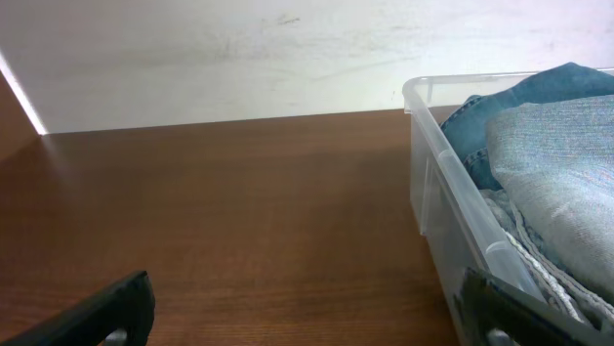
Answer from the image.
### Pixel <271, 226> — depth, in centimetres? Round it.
36 centimetres

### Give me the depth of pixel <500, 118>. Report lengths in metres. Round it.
0.20 metres

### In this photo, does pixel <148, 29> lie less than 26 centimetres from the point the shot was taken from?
No

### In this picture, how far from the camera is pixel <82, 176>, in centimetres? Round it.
49 centimetres

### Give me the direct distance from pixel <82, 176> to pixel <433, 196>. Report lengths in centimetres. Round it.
51 centimetres

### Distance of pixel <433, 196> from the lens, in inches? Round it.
11 inches

